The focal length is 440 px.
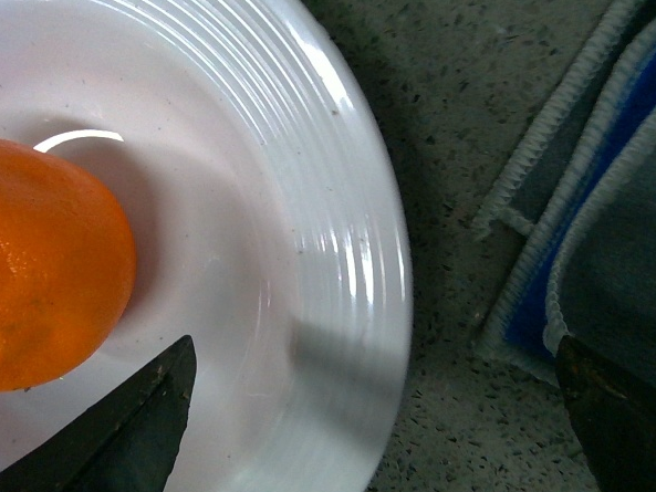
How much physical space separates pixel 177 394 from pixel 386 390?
0.05 metres

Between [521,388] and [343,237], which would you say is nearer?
[343,237]

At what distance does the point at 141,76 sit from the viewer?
0.13 meters

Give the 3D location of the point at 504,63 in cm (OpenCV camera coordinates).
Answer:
(4.8, -4.9, 11.9)

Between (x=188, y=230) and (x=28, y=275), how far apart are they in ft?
0.16

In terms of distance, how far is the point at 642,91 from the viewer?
0.341 ft

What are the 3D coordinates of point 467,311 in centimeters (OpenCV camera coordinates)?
(4.2, 2.0, 13.1)

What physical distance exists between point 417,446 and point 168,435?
86mm

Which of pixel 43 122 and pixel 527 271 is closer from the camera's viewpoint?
pixel 527 271

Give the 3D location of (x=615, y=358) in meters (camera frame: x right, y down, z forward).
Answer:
(0.078, 0.031, 0.118)

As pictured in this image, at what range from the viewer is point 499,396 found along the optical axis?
13.3cm

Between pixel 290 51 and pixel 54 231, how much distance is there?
0.07m

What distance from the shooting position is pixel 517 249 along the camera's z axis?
0.13m

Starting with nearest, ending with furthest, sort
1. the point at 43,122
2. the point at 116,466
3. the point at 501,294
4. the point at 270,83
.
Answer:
1. the point at 116,466
2. the point at 270,83
3. the point at 501,294
4. the point at 43,122

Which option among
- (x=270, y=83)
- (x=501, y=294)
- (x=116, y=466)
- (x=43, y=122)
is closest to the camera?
(x=116, y=466)

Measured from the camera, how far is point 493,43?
0.389 feet

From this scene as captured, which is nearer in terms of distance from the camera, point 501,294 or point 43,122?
point 501,294

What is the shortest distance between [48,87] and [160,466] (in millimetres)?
125

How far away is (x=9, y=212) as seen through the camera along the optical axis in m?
0.10

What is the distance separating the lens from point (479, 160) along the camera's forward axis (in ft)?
0.41

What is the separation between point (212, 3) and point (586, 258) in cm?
11.1

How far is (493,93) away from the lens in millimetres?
120

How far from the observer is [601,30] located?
0.11 metres
